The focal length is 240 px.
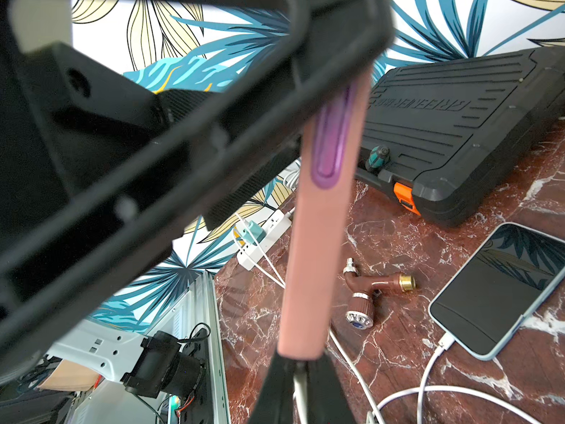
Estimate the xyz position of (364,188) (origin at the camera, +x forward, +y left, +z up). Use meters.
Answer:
(0.513, -0.179, 0.047)

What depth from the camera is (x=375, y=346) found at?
31.9 centimetres

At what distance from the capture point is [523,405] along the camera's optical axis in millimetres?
206

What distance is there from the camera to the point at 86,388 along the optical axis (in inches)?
31.62

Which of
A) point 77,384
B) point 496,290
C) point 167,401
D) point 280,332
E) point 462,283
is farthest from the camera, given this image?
point 77,384

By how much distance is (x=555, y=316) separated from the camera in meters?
0.222

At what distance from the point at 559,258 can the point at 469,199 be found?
101 mm

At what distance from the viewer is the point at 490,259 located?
278 mm

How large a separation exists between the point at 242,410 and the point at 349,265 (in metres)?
0.280

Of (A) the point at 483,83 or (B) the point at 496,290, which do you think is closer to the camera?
(B) the point at 496,290

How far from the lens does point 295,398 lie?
2.74 inches

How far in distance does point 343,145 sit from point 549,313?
1.088 feet

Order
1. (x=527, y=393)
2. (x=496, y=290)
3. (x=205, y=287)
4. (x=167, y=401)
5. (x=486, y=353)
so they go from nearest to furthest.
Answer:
(x=527, y=393)
(x=486, y=353)
(x=496, y=290)
(x=167, y=401)
(x=205, y=287)

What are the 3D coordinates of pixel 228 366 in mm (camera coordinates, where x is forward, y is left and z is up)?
(480, 103, -278)

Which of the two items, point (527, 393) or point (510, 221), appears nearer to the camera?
point (527, 393)

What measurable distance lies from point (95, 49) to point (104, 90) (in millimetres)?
597

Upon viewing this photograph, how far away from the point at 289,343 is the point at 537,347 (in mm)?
305

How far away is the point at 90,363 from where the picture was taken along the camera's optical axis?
1.235ft

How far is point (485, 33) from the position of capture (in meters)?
0.377

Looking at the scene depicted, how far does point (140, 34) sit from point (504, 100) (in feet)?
2.201

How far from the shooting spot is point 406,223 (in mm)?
394

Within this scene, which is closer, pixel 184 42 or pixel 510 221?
pixel 510 221

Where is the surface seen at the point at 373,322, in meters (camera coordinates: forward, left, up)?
(0.338, -0.131, -0.146)
